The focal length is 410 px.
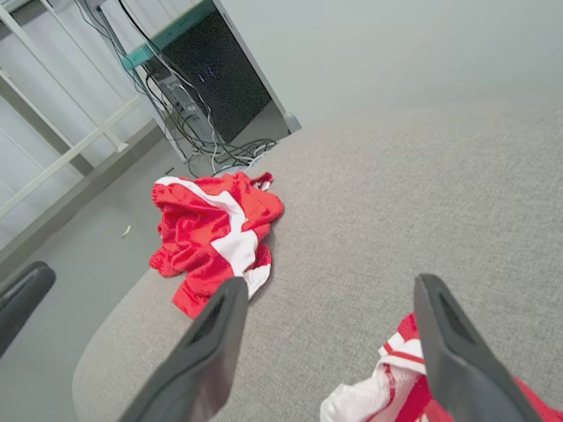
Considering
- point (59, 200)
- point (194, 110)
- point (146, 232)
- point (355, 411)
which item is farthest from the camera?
point (59, 200)

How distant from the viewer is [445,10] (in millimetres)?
637

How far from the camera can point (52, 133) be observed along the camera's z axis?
7.832 feet

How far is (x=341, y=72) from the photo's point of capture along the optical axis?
889 mm

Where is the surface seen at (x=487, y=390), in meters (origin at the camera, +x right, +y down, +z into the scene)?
(0.034, 0.030, 0.066)

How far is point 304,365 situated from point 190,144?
1514 mm

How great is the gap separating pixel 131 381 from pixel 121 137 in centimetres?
222.0

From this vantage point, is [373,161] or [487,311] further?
[373,161]

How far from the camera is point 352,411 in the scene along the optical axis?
0.612 feet

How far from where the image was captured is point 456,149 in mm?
369

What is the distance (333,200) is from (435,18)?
0.44 meters

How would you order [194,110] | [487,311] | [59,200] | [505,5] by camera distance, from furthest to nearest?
1. [59,200]
2. [194,110]
3. [505,5]
4. [487,311]

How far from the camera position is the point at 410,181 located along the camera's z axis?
14.31 inches

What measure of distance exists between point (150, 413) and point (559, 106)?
405mm

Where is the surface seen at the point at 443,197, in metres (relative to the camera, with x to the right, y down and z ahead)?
(0.129, -0.011, 0.322)

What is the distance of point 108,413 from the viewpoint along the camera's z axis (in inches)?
14.34

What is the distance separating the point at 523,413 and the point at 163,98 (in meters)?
1.71

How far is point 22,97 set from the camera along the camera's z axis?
225.9cm

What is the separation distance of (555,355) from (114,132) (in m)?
2.48

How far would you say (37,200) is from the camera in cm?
242.3

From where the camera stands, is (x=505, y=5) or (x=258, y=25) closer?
(x=505, y=5)

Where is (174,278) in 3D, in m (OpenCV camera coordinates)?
(-0.120, 0.076, 0.474)

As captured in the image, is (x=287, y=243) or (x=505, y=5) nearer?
(x=287, y=243)
